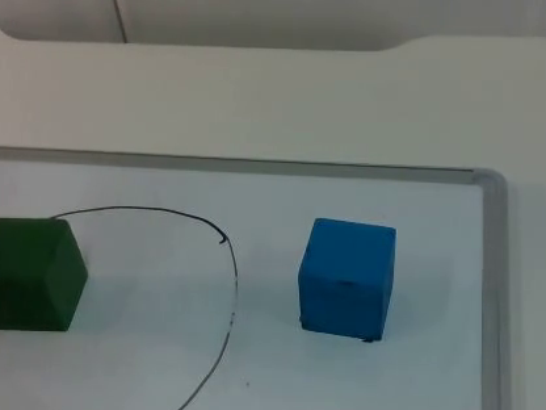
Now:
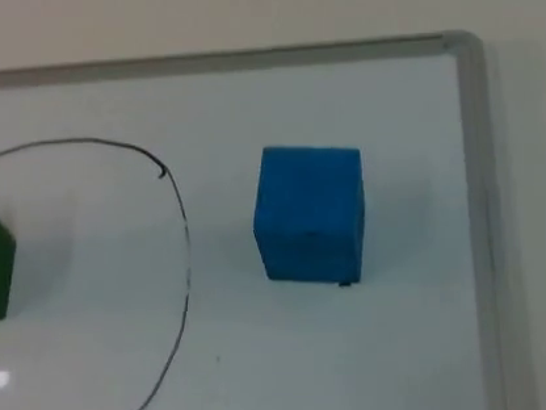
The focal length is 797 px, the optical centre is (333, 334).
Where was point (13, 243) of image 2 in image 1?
[86, 276]
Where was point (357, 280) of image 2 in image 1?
[379, 339]
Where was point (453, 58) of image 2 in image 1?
[480, 189]
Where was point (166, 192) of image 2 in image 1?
[223, 254]
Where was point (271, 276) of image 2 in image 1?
[304, 326]
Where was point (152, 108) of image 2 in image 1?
[223, 193]
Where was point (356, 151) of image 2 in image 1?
[392, 230]
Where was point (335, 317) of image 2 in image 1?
[355, 366]
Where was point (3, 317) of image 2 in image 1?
[65, 330]
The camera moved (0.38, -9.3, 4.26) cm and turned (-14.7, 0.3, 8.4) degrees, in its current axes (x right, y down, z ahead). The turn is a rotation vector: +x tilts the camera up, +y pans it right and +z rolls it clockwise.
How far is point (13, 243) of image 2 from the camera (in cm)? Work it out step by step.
In image 1: (86, 276)
Lens distortion: small
Corrected for the turn = (86, 276) rotated by (14.7, -0.3, -8.4) degrees = (48, 102)
Parallax in y = 102 − 243 = -141 px
Pixels from centre = 102 − 334 = -232 px
Depth = (focal length × move down − pixels from centre × move ahead) / parallax = (797 × (-9.3) − (-232) × 4.26) / (-141) = (-7412.1 − (-988.32)) / (-141) = -6423.78 / (-141) = 45.6 cm
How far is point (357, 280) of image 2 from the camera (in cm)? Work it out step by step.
In image 1: (379, 339)
Lens distortion: small
Corrected for the turn = (379, 339) rotated by (14.7, -0.3, -8.4) degrees = (361, 124)
Parallax in y = 124 − 280 = -156 px
Pixels from centre = 124 − 334 = -210 px
Depth = (focal length × move down − pixels from centre × move ahead) / parallax = (797 × (-9.3) − (-210) × 4.26) / (-156) = (-7412.1 − (-894.6)) / (-156) = -6517.5 / (-156) = 41.8 cm
